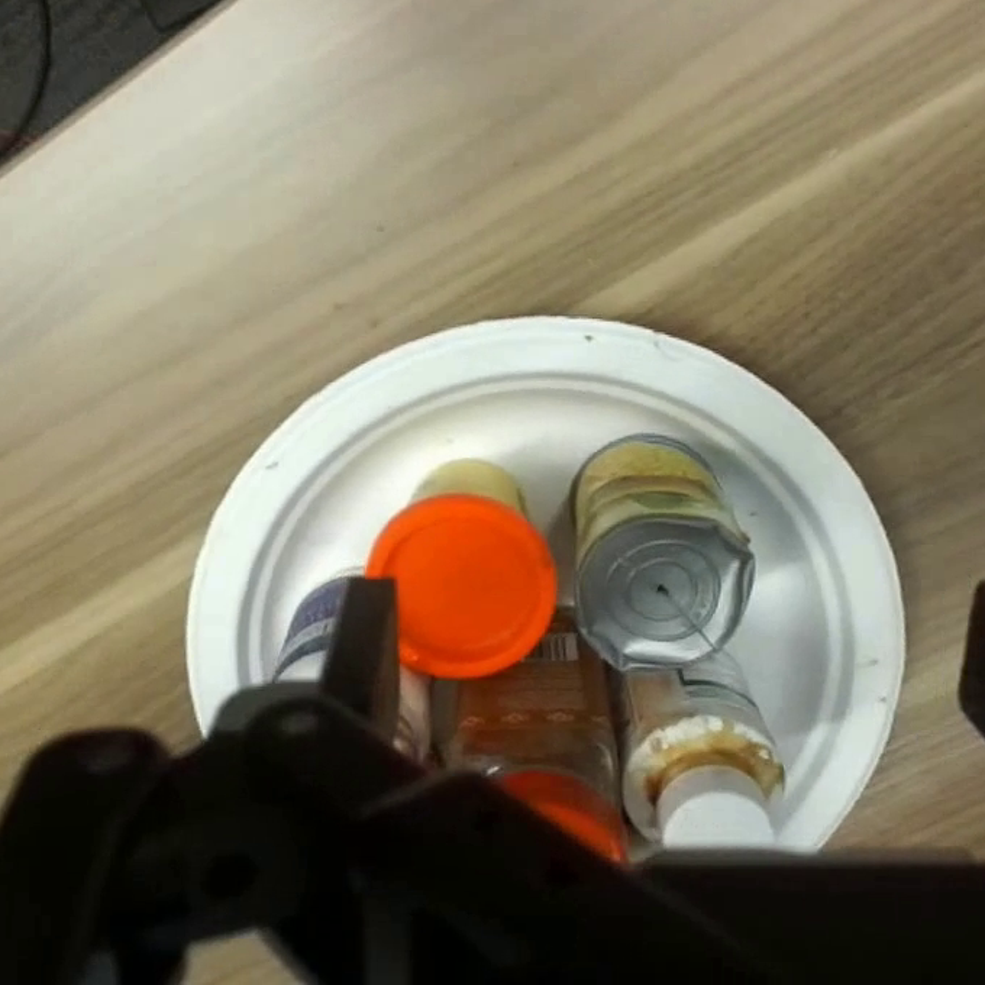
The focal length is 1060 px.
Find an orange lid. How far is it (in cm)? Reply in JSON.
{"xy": [464, 555], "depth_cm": 27.7}
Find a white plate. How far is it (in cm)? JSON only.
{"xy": [516, 393], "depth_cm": 31.1}
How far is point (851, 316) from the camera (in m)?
0.307
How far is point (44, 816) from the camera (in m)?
0.098
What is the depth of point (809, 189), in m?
0.297
